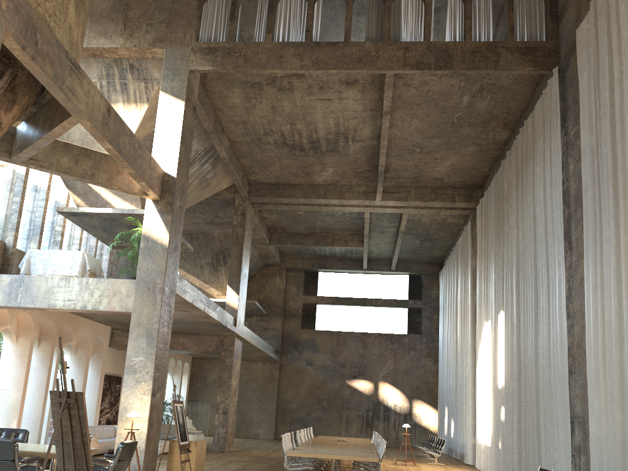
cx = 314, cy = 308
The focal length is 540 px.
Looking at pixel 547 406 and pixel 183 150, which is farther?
pixel 183 150

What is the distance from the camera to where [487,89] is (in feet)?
42.6

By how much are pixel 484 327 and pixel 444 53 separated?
7987mm

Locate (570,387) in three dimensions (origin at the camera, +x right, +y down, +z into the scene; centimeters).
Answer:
(475, 146, 1000)

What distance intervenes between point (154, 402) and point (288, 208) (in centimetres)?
1098

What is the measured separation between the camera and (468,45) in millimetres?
11559

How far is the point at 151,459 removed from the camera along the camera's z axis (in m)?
10.8

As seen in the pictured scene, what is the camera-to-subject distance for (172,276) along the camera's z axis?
11510 millimetres

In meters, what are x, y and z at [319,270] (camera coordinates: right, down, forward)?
(0.27, -1.97, 28.24)

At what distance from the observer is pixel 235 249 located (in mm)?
18816

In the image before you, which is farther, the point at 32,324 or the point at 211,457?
the point at 211,457

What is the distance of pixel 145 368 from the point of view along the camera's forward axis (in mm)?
10775

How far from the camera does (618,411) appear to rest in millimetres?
7636

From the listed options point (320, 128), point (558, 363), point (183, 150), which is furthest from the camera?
point (320, 128)

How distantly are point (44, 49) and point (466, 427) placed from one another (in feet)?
53.4

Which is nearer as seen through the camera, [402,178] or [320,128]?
[320,128]

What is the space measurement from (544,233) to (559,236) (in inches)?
29.1

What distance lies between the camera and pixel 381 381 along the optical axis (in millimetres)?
26894

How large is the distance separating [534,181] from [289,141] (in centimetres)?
728

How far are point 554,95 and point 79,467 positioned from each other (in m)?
11.0

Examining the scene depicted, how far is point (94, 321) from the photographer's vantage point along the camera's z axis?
16886 millimetres

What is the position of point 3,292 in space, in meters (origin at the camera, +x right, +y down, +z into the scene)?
(-6.78, -0.34, 11.77)

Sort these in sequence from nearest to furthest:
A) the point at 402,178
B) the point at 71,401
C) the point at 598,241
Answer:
1. the point at 71,401
2. the point at 598,241
3. the point at 402,178
